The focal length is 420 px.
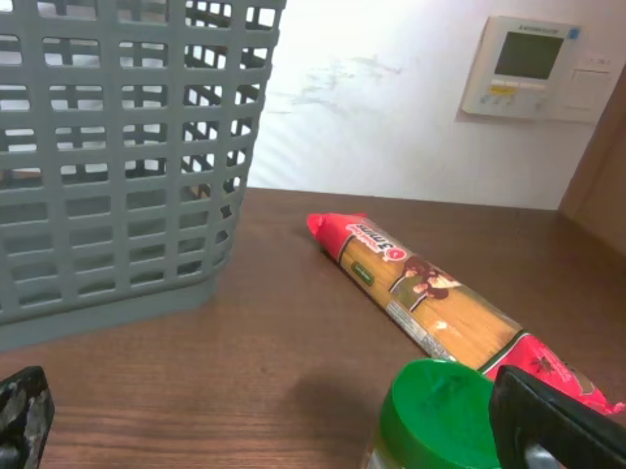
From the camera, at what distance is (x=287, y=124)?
1.934ft

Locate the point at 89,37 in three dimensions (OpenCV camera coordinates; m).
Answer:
(-0.111, -0.098, 0.200)

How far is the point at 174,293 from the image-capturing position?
34.4 centimetres

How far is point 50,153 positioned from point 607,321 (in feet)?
1.74

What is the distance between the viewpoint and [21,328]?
0.28 m

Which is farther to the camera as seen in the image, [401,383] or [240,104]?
[240,104]

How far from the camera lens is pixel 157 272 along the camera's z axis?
343 millimetres

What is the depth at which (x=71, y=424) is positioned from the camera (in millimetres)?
253

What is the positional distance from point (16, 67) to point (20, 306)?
162mm

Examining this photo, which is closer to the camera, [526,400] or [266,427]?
[526,400]

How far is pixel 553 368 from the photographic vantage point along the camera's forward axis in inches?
12.47

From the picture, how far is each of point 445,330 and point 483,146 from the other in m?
0.39

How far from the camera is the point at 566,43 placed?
1.963 ft

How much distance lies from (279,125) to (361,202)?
16.6 cm

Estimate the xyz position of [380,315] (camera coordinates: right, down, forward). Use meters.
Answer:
(0.062, 0.077, 0.407)

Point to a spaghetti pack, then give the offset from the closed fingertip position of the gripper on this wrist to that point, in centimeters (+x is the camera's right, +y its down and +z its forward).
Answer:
(433,293), offset (11.4, 1.8, 28.9)

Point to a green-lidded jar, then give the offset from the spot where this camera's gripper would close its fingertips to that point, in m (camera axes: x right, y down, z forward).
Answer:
(449, 417), offset (0.074, 0.053, 0.114)

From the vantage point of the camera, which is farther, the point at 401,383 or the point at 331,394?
the point at 331,394

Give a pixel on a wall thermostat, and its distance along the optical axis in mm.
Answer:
(528, 65), 603 mm

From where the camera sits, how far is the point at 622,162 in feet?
2.12
